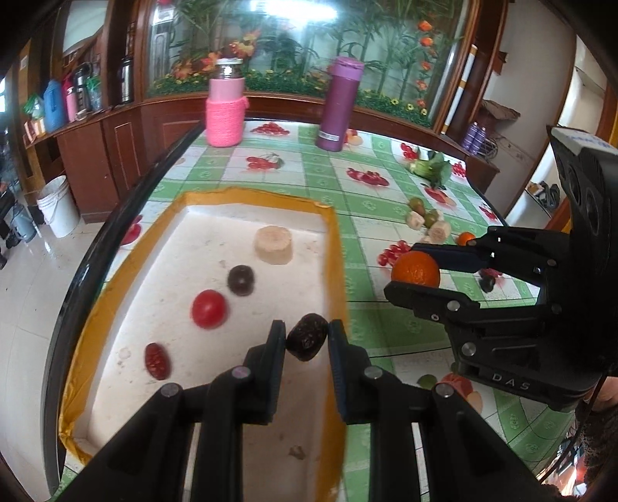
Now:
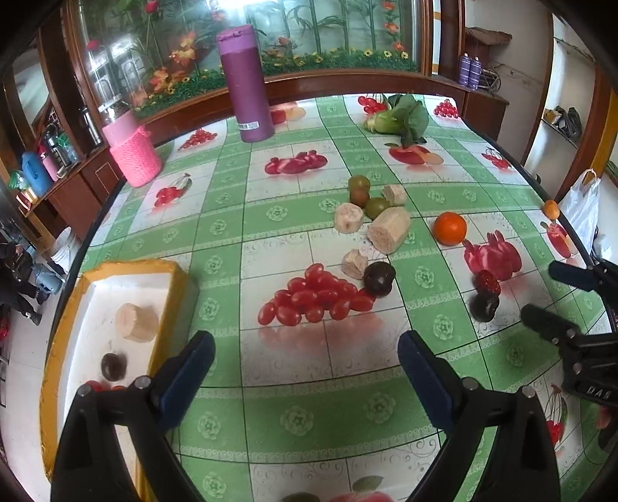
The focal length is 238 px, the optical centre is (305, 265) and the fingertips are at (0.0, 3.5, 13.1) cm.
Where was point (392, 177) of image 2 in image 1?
[430, 206]
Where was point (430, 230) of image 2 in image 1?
[455, 240]
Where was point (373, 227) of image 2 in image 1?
[434, 228]
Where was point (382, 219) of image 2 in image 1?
[438, 224]
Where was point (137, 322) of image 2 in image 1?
[291, 242]
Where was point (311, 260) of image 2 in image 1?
[399, 238]
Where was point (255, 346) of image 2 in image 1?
[380, 277]
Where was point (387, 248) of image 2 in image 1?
[439, 241]
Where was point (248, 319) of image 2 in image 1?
[371, 260]
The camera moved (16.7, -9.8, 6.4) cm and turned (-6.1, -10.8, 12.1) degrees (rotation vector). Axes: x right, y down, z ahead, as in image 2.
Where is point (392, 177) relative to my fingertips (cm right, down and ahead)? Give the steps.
Same point in image 1: (430, 206)
Lens distortion: too large to triangulate
Estimated depth ≈ 27.6 cm
Right of the camera ≈ 11.2 cm
Down from the camera ≈ -11.3 cm
Offset = (right, down, depth) - fingertips = (11.2, -11.3, 27.6) - (0.0, 3.5, 13.1) = (11.2, -14.8, 14.5) cm
Between the fingers? no
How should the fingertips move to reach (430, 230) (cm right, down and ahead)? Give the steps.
Same point in image 1: (455, 240)
Lens distortion: too large to triangulate
Estimated depth ≈ 22.2 cm
Right of the camera ≈ 13.1 cm
Down from the camera ≈ -3.7 cm
Offset = (right, down, depth) - fingertips = (13.1, -3.7, 22.2) - (0.0, 3.5, 13.1) = (13.1, -7.2, 9.1) cm
Between the fingers? no
